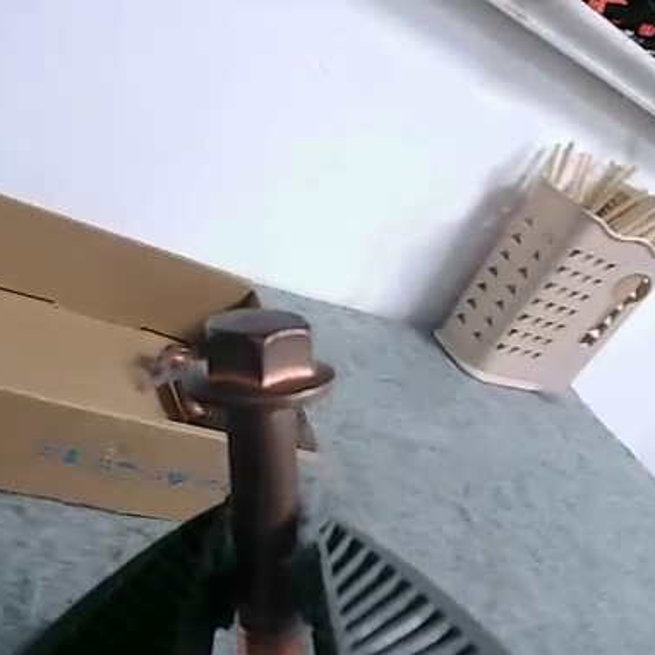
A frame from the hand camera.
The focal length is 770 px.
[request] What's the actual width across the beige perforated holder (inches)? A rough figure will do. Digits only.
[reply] 5
